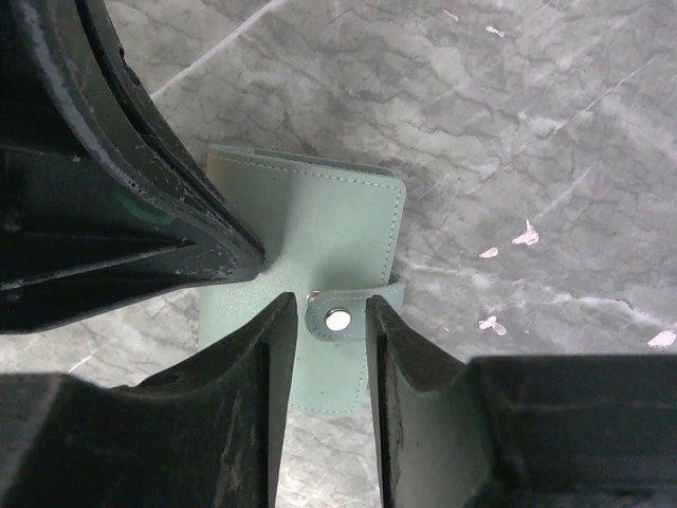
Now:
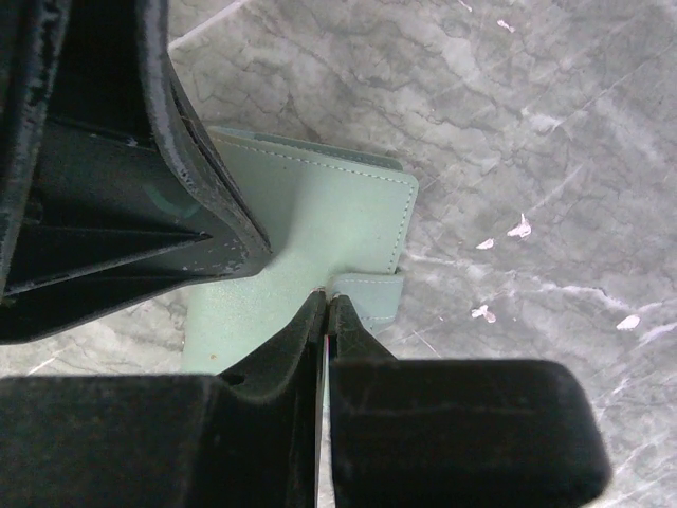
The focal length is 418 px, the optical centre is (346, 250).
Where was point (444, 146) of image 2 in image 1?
[439, 154]
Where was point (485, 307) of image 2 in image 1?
[493, 318]
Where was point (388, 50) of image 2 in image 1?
[376, 64]
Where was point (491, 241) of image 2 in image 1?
[495, 250]
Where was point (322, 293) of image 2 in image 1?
moved
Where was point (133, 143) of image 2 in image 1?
[77, 159]
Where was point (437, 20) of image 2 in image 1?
[423, 32]
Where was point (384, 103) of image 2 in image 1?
[375, 115]
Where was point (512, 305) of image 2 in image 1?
[523, 317]
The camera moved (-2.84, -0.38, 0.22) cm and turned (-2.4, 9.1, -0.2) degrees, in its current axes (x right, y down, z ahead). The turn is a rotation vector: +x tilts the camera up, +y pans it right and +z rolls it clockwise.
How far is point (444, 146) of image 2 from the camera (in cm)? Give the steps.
Match in image 1: (439, 154)
Lens distortion: small
With the camera's turn undone = (439, 154) rotated by (2.4, -9.1, 0.2) degrees = (372, 138)
Disparity in x = 372 − 444 = -72 px
Pixels from centre = 372 − 346 = 26 px
Depth = (focal length × move right − pixels from centre × move ahead) ÷ disparity = (418 × (-2.84) − 26 × 0.22) ÷ (-72) = (-1187.12 − 5.72) ÷ (-72) = -1192.84 ÷ (-72) = 16.6 cm
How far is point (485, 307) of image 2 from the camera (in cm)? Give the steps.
Match in image 1: (493, 318)
Lens distortion: small
With the camera's turn undone = (493, 318) rotated by (2.4, -9.1, 0.2) degrees = (421, 298)
Disparity in x = 421 − 485 = -64 px
Pixels from centre = 421 − 346 = 75 px
Depth = (focal length × move right − pixels from centre × move ahead) ÷ disparity = (418 × (-2.84) − 75 × 0.22) ÷ (-64) = (-1187.12 − 16.5) ÷ (-64) = -1203.62 ÷ (-64) = 18.8 cm
